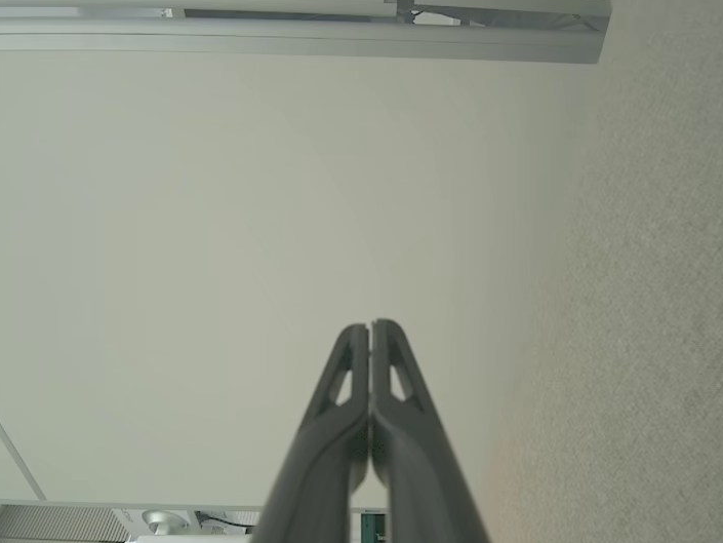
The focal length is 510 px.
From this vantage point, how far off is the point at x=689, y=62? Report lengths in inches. Close to 9.1 in.
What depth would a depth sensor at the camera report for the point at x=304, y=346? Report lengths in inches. The camera is 33.5 in from the point at x=304, y=346.
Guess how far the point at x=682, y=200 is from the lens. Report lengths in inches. Its depth is about 8.9 in.
